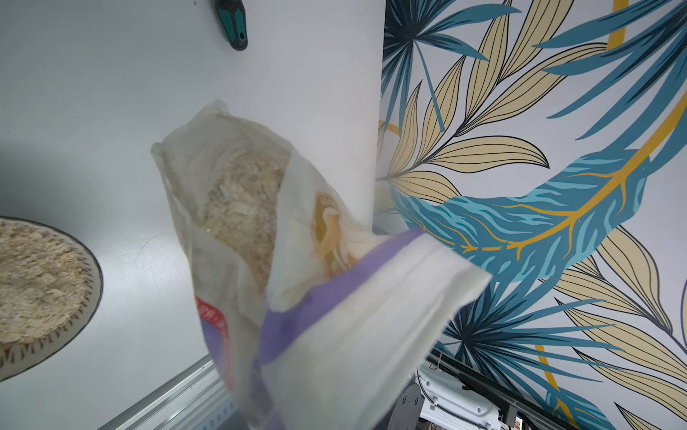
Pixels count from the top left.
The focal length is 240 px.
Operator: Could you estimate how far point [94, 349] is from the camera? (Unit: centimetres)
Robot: Its depth is about 25.1 centimetres.
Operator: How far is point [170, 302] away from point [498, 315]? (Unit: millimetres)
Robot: approx 649 millimetres
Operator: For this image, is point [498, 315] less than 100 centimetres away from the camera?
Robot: yes
